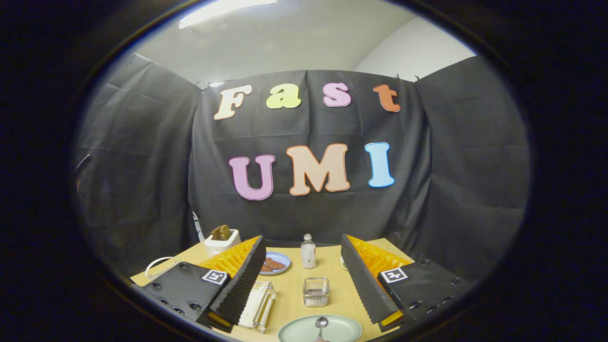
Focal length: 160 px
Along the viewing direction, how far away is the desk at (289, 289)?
0.420 metres.

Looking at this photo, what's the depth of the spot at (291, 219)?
0.884 metres.

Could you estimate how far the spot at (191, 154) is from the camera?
0.933 metres.

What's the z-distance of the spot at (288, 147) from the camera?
0.896 metres.

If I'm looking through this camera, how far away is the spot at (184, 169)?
0.894 metres.

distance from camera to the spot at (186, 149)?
0.911 metres.

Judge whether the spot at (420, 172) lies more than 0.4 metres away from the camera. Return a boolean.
True

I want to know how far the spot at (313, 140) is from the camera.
0.896 metres.

